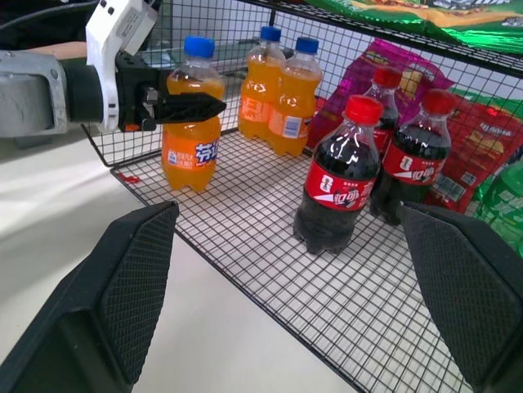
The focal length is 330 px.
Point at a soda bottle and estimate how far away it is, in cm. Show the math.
Pixel: (265, 59)
Edge pixels: (248, 138), (273, 27)
Span in the image = √((273 − 248)² + (138 − 27)²) = 114 px
Real span ≈ 15.9 cm
Distance from the camera = focal length × real span / span in the image = 330 × 15.9 / 114 = 46.0 cm
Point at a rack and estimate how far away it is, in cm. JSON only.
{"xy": [351, 304], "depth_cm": 29.1}
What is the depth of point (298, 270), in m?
0.32
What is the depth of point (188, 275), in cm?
28.8
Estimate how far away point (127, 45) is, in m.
0.26
